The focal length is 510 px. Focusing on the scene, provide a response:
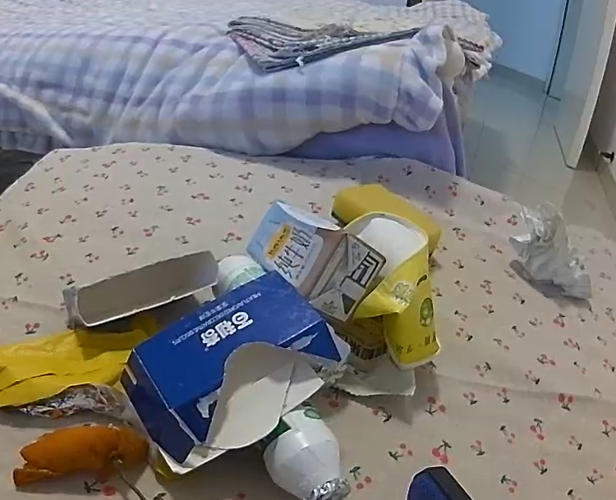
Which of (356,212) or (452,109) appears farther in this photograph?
(452,109)

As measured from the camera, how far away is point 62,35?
716 millimetres

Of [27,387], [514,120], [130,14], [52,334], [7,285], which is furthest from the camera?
[514,120]

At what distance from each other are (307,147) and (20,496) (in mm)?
473

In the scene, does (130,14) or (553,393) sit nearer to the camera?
(553,393)

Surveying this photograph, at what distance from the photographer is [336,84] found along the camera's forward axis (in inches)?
20.34

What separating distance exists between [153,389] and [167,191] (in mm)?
291

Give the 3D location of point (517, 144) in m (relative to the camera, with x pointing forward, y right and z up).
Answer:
(2.075, 0.934, 0.483)

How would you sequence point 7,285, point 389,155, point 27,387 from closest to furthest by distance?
point 27,387 → point 7,285 → point 389,155

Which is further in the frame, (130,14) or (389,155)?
(130,14)

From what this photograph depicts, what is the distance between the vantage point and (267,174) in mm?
544

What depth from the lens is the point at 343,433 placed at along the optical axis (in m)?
0.276

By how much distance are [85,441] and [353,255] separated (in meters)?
0.177

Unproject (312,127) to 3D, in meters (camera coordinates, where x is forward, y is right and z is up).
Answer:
(0.548, 0.008, 0.134)

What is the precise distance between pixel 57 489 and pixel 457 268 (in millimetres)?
371

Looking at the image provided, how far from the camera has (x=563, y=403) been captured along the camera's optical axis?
331mm

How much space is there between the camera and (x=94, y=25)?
0.746 metres

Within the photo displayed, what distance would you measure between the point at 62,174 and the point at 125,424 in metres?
0.365

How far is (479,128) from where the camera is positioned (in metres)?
2.111

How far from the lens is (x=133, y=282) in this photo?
0.945ft

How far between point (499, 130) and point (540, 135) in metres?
0.331

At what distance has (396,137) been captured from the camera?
0.566 meters

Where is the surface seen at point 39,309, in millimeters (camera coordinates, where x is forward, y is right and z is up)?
(319, -188, -38)
